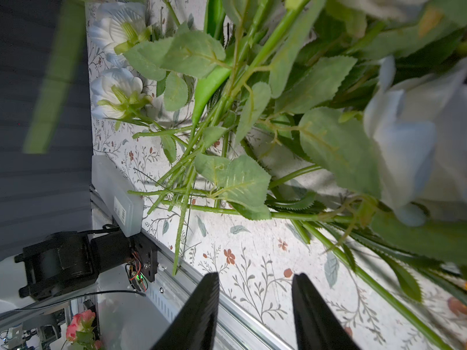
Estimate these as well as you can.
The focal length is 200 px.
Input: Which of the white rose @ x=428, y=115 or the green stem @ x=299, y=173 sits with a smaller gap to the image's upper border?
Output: the white rose
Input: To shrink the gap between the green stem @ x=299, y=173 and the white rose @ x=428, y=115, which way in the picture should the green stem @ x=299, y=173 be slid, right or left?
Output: right
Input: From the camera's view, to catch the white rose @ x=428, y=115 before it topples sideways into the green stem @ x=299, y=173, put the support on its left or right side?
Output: left
